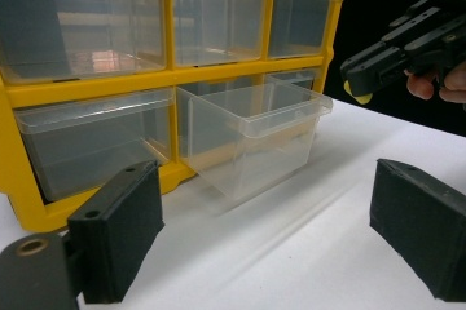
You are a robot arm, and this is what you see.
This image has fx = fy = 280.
### Quick check: width of the pulled-out drawer?
a) 134 mm
b) 215 mm
a) 134 mm

### What's the depth to the pulled-out drawer?
a) 383 mm
b) 211 mm
c) 692 mm
b) 211 mm

